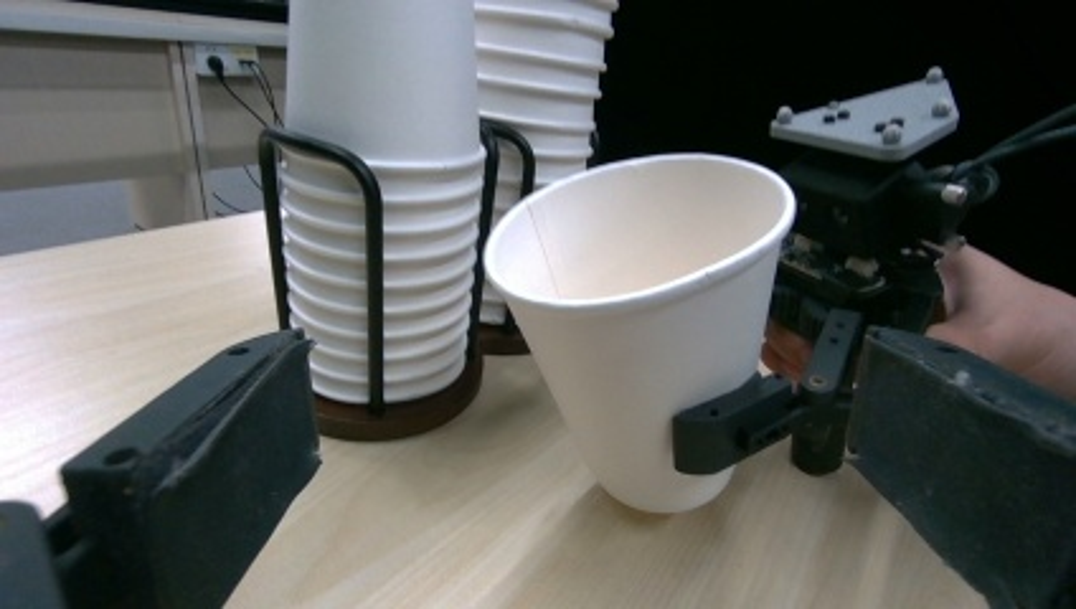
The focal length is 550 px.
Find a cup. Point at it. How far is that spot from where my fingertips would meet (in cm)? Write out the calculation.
Where the fingertips would meet: pixel (584, 341), depth ~ 11.4 cm
Cup: pixel (635, 303), depth ~ 14.3 cm
Forward = object depth - fingertip depth = 14.3 - 11.4 = 2.9 cm
Right of the fingertips ~ 1.6 cm
Down from the fingertips ~ -0.8 cm
Total distance = sqrt(forward**2 + right**2 + down**2) = sqrt(2.9**2 + 1.6**2 + (-0.8)**2) = 3.4 cm
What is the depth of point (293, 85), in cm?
20.8
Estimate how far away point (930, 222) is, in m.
0.176
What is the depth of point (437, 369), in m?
0.259
